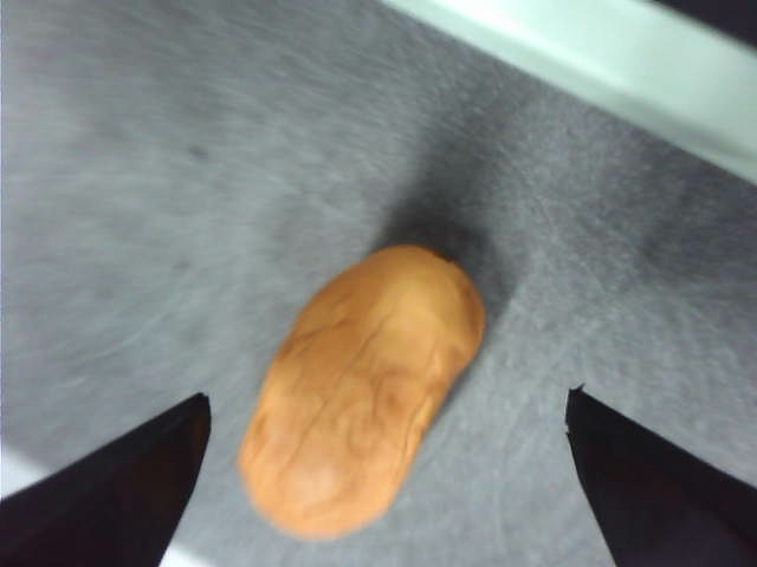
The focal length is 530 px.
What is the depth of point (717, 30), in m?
0.10
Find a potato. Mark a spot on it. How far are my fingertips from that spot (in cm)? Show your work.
Where the fingertips would meet: at (392, 409), depth ≈ 12.3 cm
Potato: at (369, 360), depth ≈ 13.7 cm
Forward = object depth - fingertip depth = 13.7 - 12.3 = 1.4 cm
Right of the fingertips ≈ -0.6 cm
Down from the fingertips ≈ -0.9 cm
Distance = sqrt(forward^2 + right^2 + down^2) = sqrt(1.4^2 + (-0.6)^2 + (-0.9)^2) = 1.8 cm
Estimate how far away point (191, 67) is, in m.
0.18
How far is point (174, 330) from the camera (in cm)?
19.4
